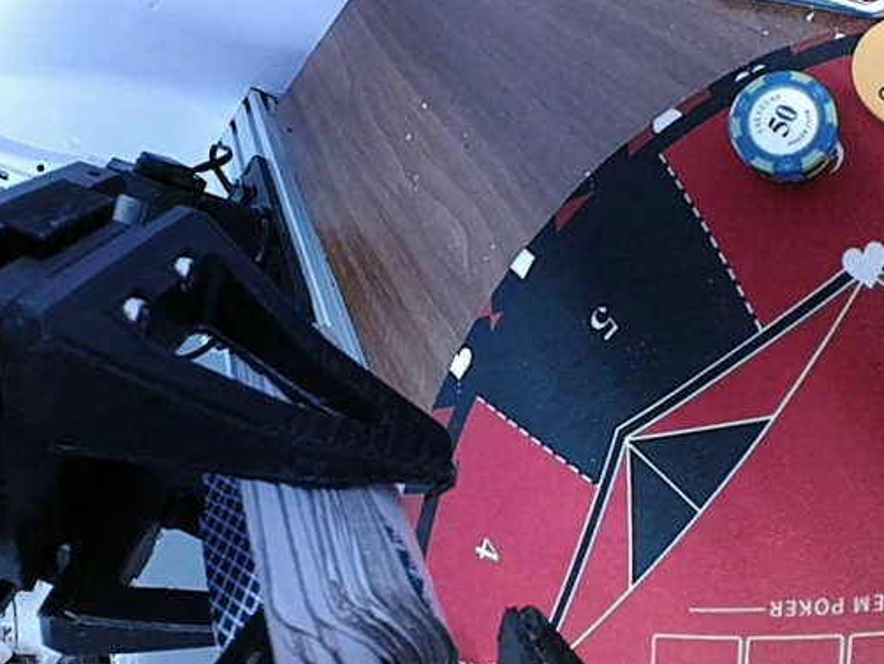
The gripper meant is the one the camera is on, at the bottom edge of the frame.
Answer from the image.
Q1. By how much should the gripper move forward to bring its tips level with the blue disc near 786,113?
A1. 11.6 cm

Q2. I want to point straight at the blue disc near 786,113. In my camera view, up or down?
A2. up

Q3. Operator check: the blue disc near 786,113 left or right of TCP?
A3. right

